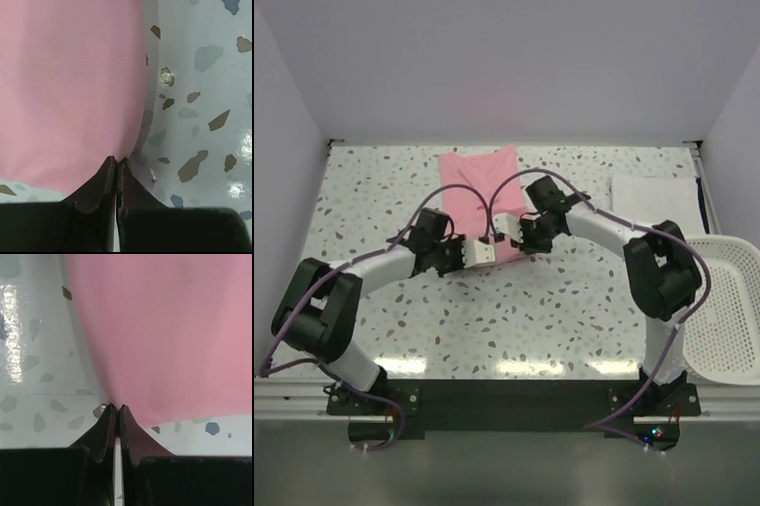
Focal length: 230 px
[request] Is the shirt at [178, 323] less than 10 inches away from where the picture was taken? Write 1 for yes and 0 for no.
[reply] 1
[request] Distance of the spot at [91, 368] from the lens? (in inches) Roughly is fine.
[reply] 7 inches.
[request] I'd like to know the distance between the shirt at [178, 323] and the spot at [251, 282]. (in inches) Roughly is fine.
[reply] 2 inches.
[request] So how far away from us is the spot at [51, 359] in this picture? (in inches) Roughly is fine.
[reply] 6 inches.
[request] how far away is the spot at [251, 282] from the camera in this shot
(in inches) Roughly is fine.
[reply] 6 inches.
